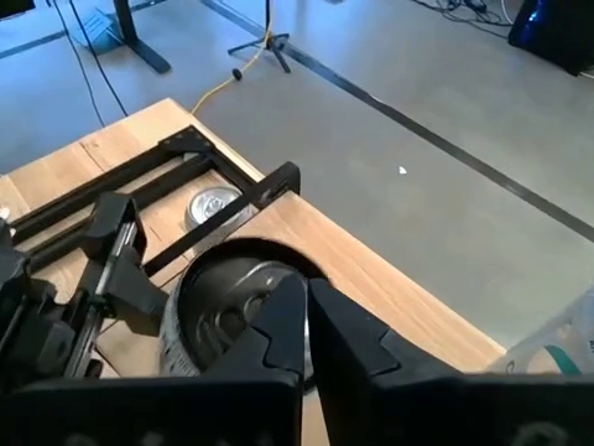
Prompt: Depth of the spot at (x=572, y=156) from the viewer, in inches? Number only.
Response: 74.1

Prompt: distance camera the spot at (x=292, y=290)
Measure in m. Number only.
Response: 0.094

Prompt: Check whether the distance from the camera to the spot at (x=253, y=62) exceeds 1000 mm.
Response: Yes.

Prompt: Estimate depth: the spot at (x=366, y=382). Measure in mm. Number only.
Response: 60

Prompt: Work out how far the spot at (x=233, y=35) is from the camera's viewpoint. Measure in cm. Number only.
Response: 246.2

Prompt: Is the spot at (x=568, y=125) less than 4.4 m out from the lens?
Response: Yes.

